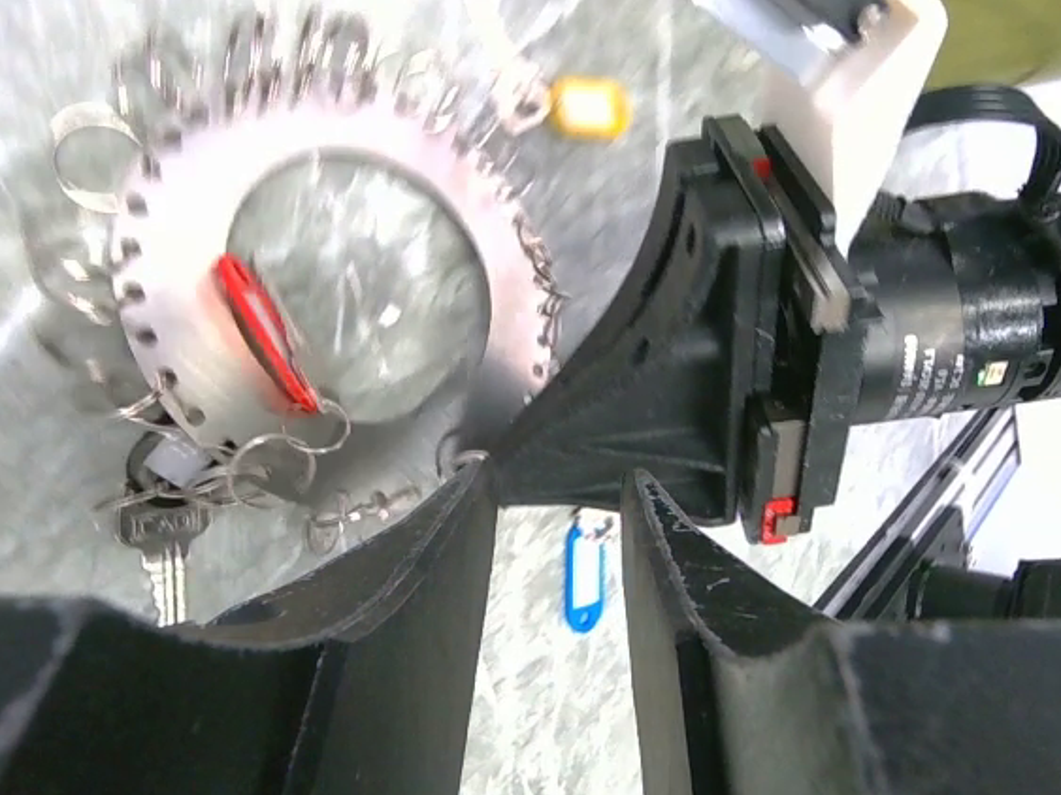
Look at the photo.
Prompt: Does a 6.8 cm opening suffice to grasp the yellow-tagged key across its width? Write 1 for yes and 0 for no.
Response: 1

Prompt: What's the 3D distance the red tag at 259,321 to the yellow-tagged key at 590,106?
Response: ~17.3 cm

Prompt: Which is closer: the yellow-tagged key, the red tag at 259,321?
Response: That's the red tag.

